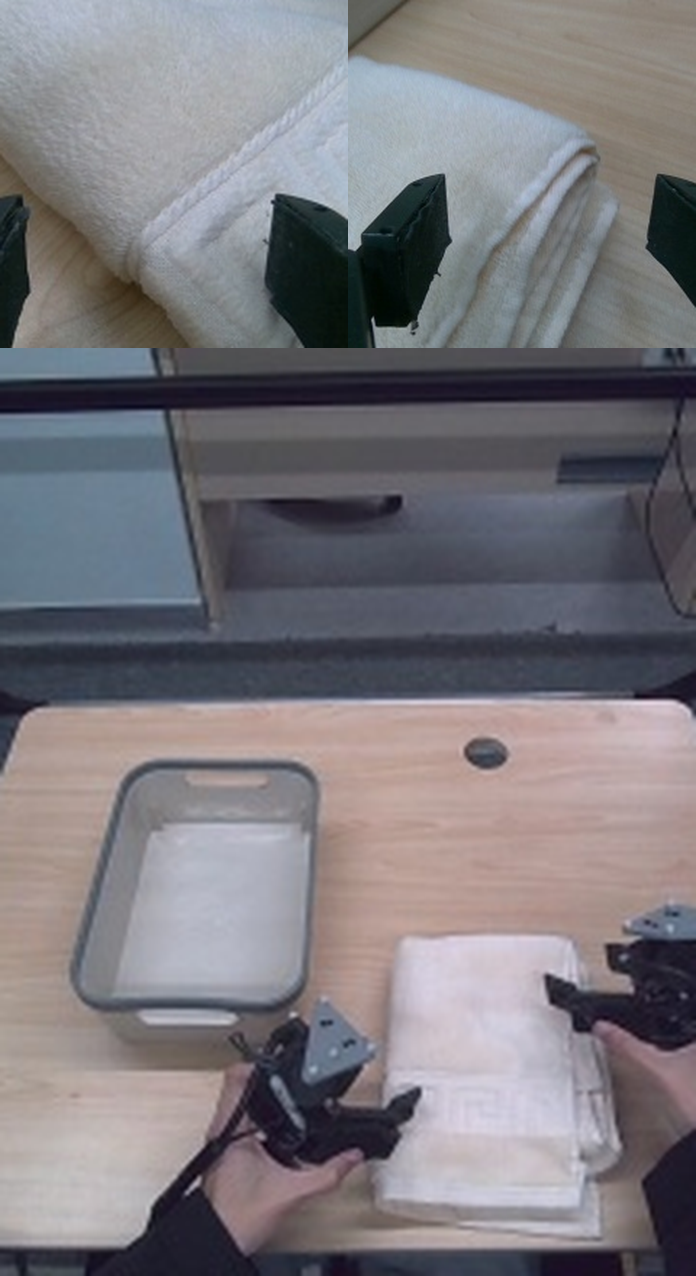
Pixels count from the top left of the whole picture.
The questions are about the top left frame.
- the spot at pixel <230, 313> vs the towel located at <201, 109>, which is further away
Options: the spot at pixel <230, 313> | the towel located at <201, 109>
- the towel located at <201, 109>
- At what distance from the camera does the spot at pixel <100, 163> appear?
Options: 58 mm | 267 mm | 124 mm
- 124 mm
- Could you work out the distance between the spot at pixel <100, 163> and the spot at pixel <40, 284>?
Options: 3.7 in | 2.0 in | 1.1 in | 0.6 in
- 2.0 in
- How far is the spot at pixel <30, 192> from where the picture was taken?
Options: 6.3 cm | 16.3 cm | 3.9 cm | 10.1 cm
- 16.3 cm
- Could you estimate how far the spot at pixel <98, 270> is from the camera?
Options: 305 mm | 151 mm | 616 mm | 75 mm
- 151 mm
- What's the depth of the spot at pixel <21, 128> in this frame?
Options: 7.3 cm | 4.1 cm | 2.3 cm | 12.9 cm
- 12.9 cm
